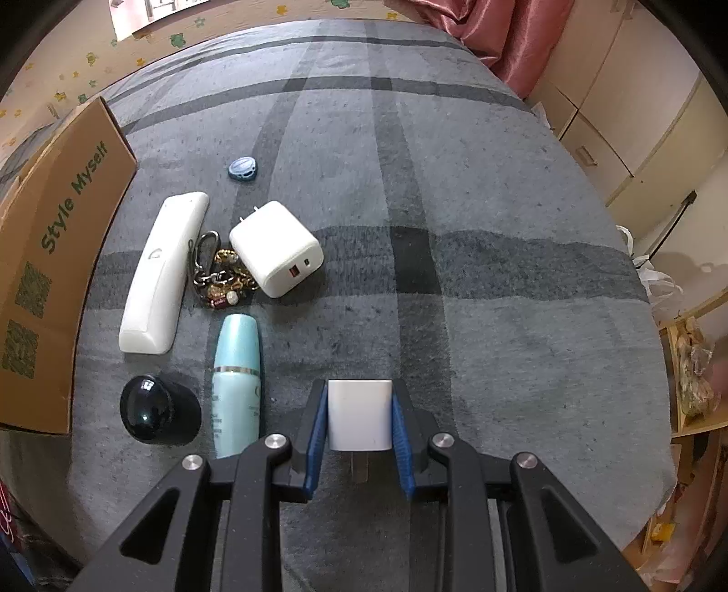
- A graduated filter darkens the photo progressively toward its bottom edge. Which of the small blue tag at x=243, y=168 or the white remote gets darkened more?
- The white remote.
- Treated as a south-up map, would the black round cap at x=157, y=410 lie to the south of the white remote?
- No.
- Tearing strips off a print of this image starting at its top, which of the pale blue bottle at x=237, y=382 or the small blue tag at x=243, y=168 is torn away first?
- The small blue tag.
